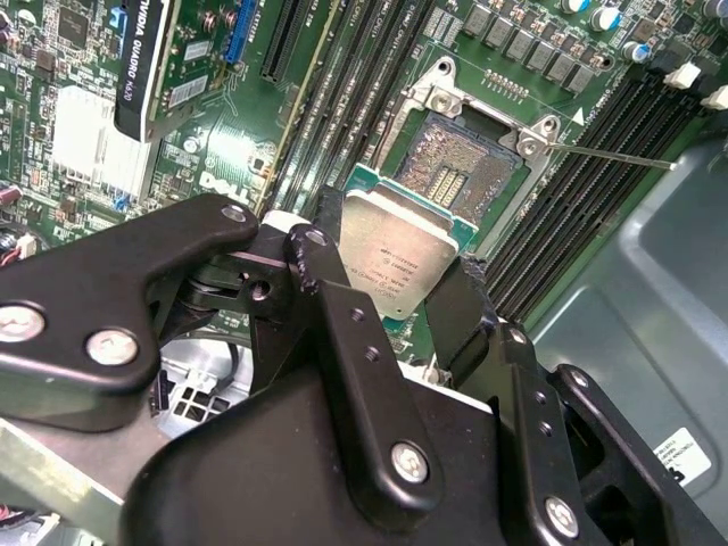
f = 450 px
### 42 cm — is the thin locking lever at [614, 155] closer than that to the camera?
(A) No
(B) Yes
(B) Yes

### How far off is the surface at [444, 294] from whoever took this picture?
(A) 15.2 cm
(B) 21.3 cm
(A) 15.2 cm

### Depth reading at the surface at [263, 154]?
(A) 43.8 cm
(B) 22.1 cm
(B) 22.1 cm

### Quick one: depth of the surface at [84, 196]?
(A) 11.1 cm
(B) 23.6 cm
(B) 23.6 cm

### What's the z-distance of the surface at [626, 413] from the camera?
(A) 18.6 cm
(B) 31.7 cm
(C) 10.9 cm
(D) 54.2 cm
(A) 18.6 cm

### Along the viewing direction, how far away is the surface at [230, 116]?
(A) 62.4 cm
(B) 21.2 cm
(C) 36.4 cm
(B) 21.2 cm

